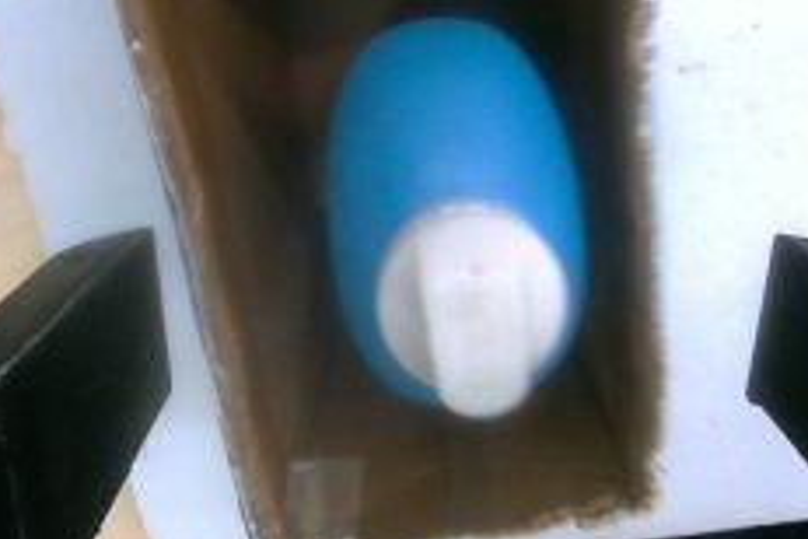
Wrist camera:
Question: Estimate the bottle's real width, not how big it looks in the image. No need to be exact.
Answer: roughly 0.05 m

